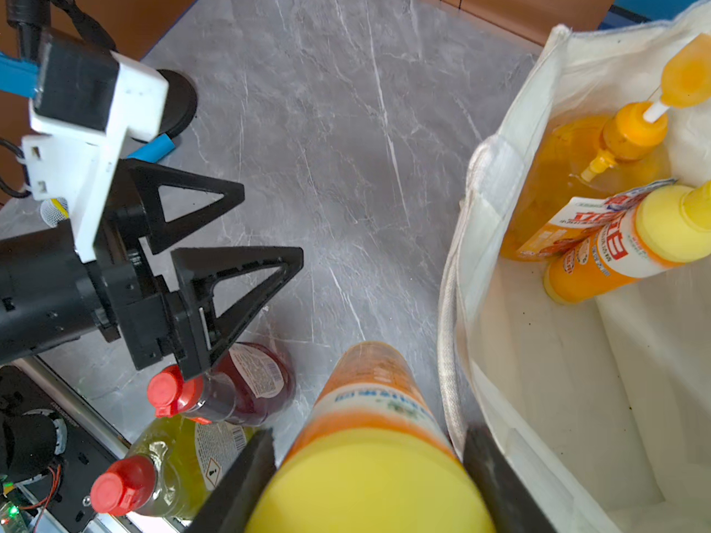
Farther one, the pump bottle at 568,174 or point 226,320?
The pump bottle at 568,174 is more distant.

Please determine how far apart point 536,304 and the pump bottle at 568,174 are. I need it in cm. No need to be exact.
Around 19 centimetres.

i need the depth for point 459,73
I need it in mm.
Its depth is about 535 millimetres.

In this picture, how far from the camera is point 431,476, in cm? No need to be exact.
It's about 7 centimetres away.

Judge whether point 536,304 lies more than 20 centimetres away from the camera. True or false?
true

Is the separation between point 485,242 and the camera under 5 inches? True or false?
false

